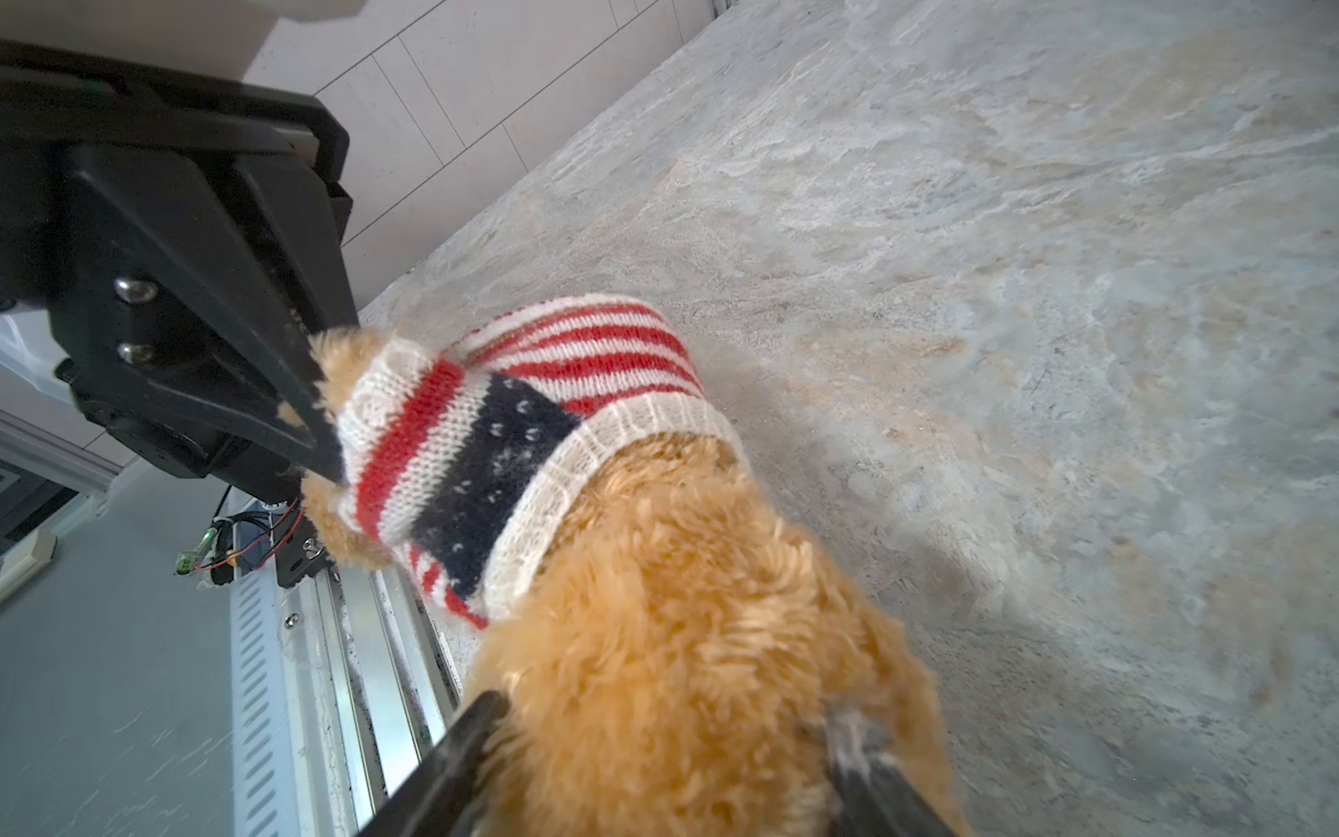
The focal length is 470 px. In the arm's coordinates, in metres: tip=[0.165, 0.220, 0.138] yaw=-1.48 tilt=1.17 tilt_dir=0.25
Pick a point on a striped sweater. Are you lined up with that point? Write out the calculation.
Striped sweater: pixel (481, 431)
Where the gripper would land if lowered straight down: (639, 720)
Offset right in the picture: about -0.028 m
Offset up in the picture: about 0.054 m
Picture right, in the arm's axes = (cos(yaw), sin(yaw)) = (cos(-1.48), sin(-1.48)) = (0.091, -0.996)
Picture up, in the arm's axes = (-sin(yaw), cos(yaw)) = (0.996, 0.091)
Move = offset right * picture right + offset up * picture up = -0.028 * (0.091, -0.996) + 0.054 * (0.996, 0.091) = (0.051, 0.033) m
Target = tip + move = (0.165, 0.220) + (0.051, 0.033) = (0.216, 0.253) m
Length of the move = sqrt(0.051^2 + 0.033^2) = 0.061 m
Lined up (within 0.02 m)? 0.061 >= 0.02, so no
